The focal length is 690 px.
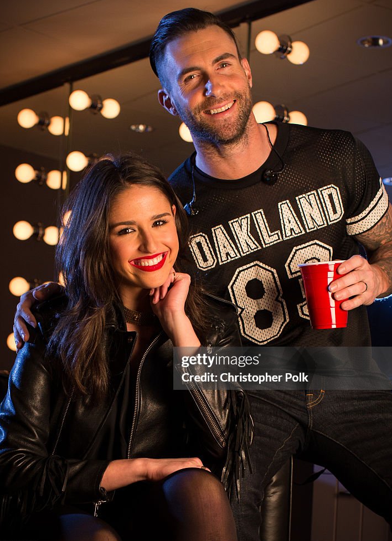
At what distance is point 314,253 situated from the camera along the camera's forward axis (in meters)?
1.95

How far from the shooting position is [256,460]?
1.76 m

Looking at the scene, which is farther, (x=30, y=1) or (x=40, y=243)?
(x=40, y=243)

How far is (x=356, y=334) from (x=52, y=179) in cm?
267

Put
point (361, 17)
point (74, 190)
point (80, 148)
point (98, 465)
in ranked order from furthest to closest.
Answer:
point (80, 148) > point (361, 17) > point (74, 190) > point (98, 465)

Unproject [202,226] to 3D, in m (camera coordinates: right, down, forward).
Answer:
(0.02, -0.13, 2.03)

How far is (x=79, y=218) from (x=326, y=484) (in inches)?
70.5

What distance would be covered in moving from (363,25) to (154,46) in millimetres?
1212

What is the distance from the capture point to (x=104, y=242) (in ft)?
5.81

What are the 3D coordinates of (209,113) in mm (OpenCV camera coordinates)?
(39, -450, 1998)

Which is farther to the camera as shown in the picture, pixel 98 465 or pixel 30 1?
pixel 30 1

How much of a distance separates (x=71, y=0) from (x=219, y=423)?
2.55 m

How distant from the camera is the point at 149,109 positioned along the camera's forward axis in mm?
3703

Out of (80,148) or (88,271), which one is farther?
(80,148)

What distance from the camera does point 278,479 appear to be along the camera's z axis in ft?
6.89

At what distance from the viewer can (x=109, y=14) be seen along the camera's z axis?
353 centimetres

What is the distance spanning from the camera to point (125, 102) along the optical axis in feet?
12.5

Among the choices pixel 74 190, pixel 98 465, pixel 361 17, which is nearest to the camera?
pixel 98 465

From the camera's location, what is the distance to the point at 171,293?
1740 millimetres

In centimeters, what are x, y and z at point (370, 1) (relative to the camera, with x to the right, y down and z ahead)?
(74, -115, 297)

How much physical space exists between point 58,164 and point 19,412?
2.76 meters

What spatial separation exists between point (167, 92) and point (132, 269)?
27.3 inches

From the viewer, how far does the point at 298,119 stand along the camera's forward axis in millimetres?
3087
